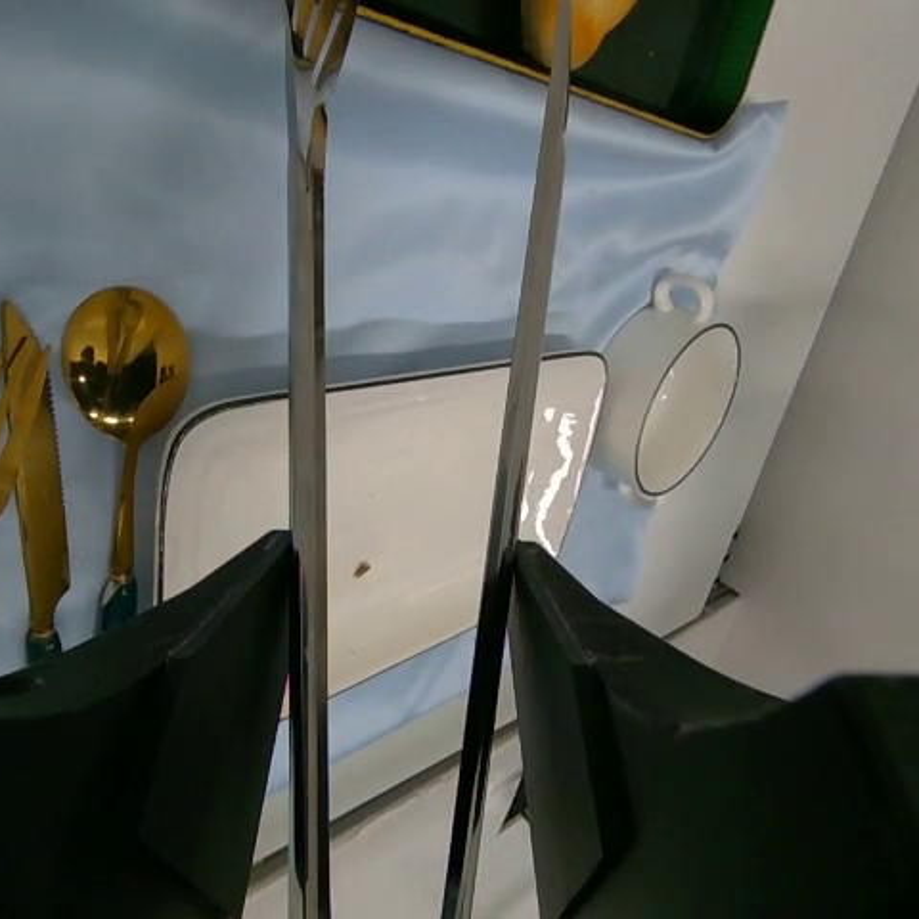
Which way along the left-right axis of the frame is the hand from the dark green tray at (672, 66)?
left
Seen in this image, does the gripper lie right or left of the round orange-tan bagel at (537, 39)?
left
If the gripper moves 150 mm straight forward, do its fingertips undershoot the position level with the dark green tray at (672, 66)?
Yes
